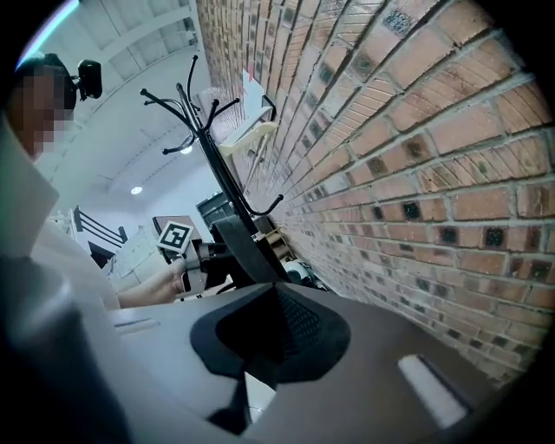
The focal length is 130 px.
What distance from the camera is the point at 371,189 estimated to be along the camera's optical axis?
28.8cm

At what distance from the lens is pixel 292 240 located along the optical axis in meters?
1.616

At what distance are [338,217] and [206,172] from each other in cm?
614.1

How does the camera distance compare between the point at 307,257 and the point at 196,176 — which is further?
the point at 196,176

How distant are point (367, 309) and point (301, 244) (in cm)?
129.1

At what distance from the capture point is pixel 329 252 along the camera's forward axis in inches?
29.92

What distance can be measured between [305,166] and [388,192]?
13.03 inches

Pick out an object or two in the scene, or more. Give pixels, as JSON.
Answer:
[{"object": "dark mesh band", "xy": [298, 326]}]

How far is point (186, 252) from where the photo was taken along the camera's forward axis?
9.01 inches

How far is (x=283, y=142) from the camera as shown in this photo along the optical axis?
54.5 centimetres

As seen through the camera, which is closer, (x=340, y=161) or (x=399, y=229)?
(x=399, y=229)

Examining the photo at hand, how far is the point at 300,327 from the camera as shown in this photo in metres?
0.072

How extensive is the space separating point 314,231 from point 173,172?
6.344 m

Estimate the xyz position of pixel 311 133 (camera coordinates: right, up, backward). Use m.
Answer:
(0.104, 0.270, -0.362)

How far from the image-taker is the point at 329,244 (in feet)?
2.356

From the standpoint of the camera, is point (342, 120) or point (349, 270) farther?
point (349, 270)

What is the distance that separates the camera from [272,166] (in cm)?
84.6

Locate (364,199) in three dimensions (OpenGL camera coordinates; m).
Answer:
(0.241, 0.056, -0.327)
